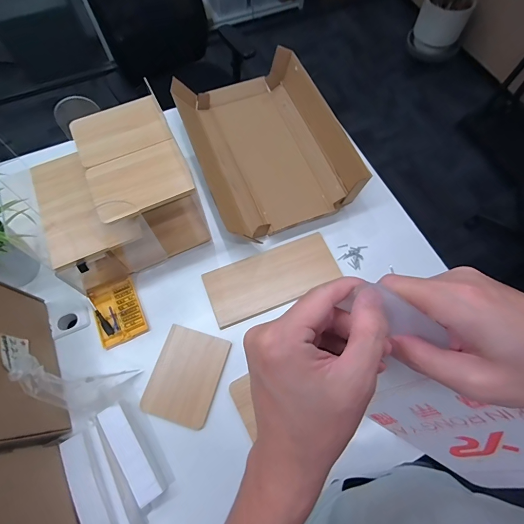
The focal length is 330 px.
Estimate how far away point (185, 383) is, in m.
0.771
